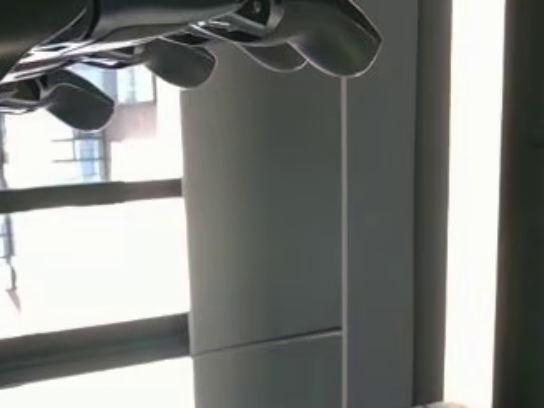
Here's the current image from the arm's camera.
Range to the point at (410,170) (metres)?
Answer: ~2.196 metres
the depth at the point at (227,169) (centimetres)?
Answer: ~209.7 centimetres
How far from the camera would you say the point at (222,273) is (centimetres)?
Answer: ~212.3 centimetres
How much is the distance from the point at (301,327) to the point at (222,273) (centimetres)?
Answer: ~30.8 centimetres
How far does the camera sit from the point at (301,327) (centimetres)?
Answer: ~221.0 centimetres
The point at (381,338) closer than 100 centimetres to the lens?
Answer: No
